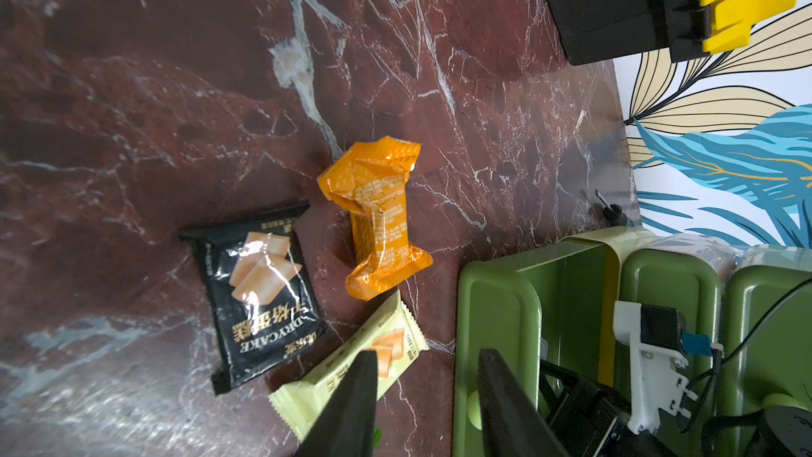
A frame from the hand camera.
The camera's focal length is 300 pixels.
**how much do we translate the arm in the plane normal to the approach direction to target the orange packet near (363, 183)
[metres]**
left by 0.034 m, up by 0.019 m

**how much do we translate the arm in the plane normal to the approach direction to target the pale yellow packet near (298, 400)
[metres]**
left by 0.067 m, down by 0.074 m

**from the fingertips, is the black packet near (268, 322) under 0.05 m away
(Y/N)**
N

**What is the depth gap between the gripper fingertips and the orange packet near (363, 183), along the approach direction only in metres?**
0.085 m

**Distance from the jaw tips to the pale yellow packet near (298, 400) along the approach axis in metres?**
0.032 m

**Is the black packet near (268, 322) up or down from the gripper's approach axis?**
down

